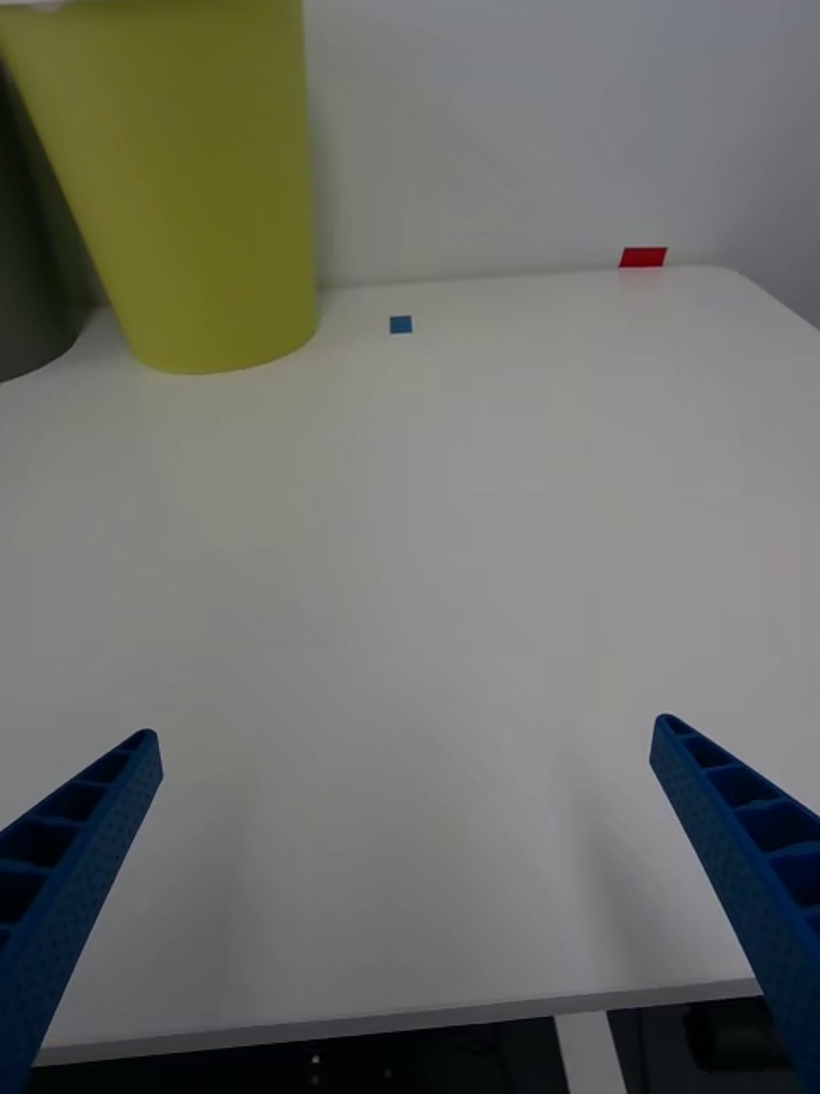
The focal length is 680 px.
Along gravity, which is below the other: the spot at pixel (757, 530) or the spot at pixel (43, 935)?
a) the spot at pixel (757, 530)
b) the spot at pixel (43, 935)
a) the spot at pixel (757, 530)
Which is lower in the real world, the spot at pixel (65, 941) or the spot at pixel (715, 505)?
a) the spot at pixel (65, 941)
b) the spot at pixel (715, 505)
b) the spot at pixel (715, 505)
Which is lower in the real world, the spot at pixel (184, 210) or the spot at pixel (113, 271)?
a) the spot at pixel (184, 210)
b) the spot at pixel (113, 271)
b) the spot at pixel (113, 271)
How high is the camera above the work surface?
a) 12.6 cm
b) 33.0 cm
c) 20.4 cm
c) 20.4 cm
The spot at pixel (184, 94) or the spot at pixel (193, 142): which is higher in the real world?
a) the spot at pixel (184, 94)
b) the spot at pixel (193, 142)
a) the spot at pixel (184, 94)
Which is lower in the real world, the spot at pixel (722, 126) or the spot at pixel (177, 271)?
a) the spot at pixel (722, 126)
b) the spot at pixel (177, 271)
b) the spot at pixel (177, 271)
